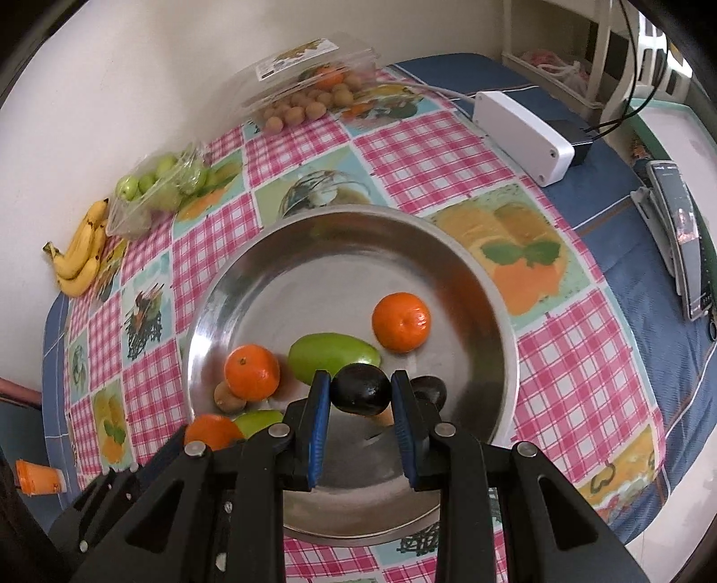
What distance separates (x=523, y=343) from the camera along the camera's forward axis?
167 mm

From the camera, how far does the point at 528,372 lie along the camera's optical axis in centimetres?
15.9

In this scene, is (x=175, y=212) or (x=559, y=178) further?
(x=175, y=212)

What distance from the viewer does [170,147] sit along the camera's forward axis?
1.062ft

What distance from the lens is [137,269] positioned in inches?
11.31

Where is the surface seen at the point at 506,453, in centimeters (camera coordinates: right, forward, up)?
(4.8, 7.0, -4.7)

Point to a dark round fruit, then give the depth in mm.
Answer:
[361,389], 111 mm

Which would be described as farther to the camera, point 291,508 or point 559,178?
point 559,178

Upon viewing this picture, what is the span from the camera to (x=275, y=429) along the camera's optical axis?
78mm

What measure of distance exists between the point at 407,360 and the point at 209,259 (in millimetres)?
219

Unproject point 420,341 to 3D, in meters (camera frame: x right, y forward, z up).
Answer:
(0.039, 0.163, -0.020)

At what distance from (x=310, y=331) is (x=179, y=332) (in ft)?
0.485

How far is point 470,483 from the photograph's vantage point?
5.5 cm

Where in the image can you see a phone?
(679,238)

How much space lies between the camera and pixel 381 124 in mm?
261

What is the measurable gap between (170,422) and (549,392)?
32.9 cm

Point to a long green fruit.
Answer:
(334, 354)

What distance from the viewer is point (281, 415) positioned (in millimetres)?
177

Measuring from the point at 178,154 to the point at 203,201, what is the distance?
0.149 m

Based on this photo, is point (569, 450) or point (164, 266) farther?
point (164, 266)
